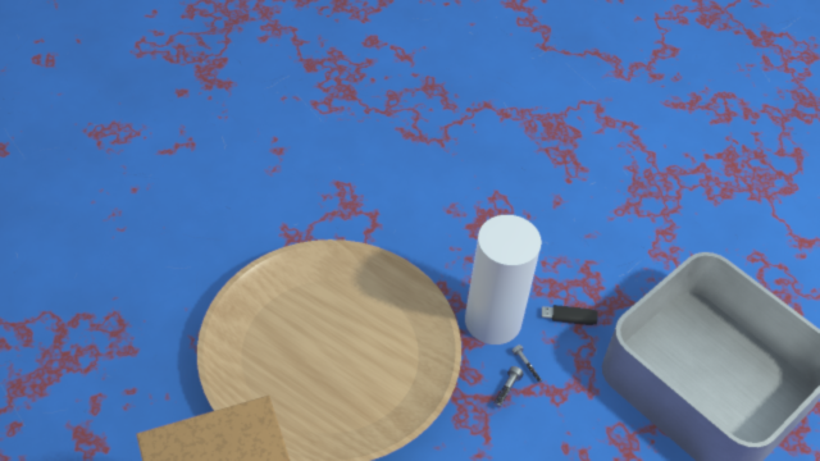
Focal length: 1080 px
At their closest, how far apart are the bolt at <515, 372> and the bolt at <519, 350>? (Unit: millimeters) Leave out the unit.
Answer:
5
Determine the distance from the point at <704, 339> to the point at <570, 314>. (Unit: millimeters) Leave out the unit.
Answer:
87
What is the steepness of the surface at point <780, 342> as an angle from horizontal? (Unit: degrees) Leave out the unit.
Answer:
90
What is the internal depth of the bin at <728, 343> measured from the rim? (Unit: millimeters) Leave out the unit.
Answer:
42
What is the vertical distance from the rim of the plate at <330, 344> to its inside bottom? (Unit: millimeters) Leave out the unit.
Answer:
10
